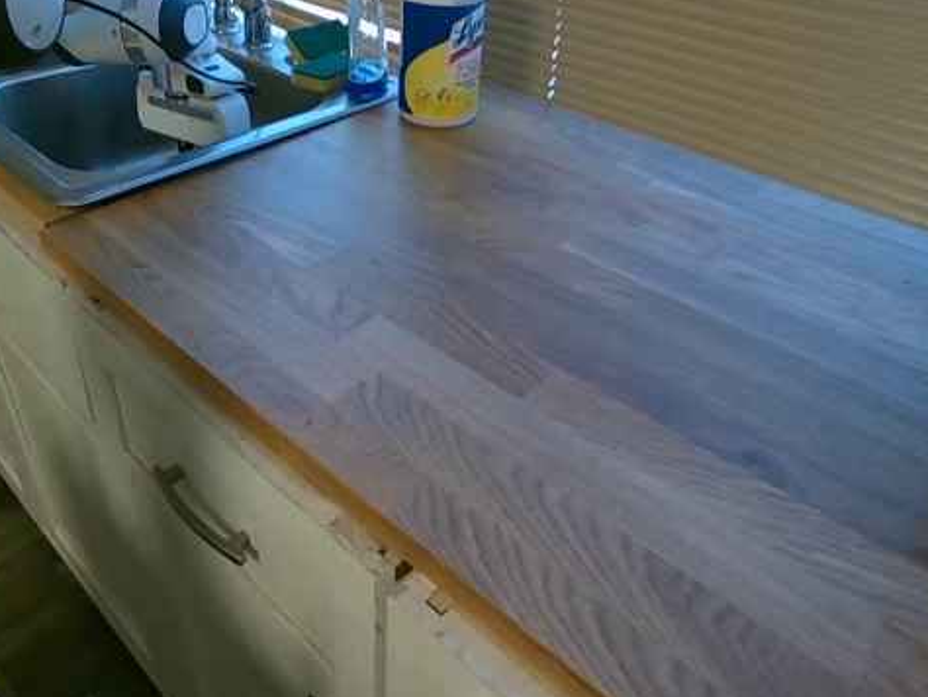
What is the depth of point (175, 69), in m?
0.983
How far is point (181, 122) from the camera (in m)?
1.052
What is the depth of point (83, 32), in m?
0.884
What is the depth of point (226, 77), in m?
0.986
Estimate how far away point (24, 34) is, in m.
0.511
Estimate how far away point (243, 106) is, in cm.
100.2
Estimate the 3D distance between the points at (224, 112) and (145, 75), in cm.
18.6
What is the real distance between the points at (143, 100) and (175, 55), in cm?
21.6
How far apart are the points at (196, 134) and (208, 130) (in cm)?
2.9
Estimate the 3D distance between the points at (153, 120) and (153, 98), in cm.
3.2
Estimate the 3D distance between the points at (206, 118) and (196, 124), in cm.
2.2
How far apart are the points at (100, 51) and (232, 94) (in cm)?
16.9
